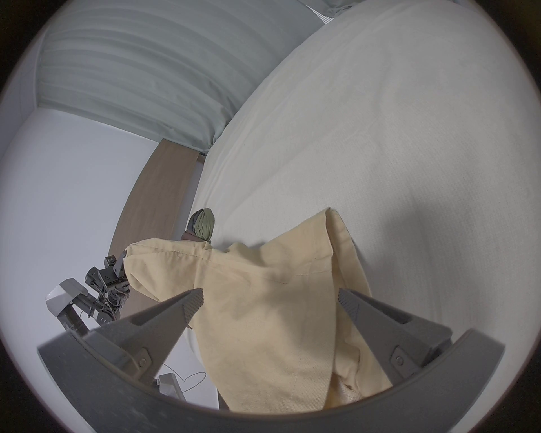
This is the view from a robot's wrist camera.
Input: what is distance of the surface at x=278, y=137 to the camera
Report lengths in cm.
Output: 30.9 centimeters
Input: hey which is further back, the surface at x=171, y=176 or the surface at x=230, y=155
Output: the surface at x=171, y=176
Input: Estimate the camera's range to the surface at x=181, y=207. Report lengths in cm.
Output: 102.1 centimeters
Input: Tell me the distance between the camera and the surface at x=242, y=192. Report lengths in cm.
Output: 36.8 centimeters
